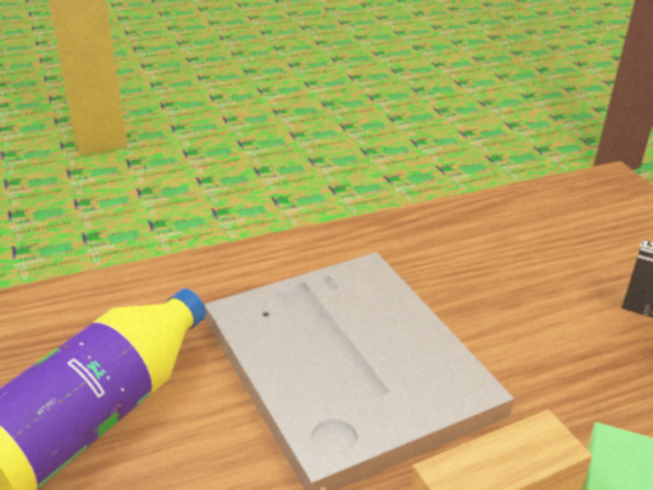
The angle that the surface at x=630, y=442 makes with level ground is 0 degrees.
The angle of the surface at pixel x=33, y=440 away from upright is 37 degrees.
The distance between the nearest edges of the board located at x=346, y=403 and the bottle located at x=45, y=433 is 1.0 cm.
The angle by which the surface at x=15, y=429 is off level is 31 degrees.
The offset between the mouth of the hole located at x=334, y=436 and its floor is 0.5 cm.
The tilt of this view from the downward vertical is 54 degrees.
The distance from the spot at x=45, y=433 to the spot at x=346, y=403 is 20.1 cm.
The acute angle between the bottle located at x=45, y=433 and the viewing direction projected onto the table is 34 degrees.
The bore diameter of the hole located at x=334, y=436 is 3.1 cm.
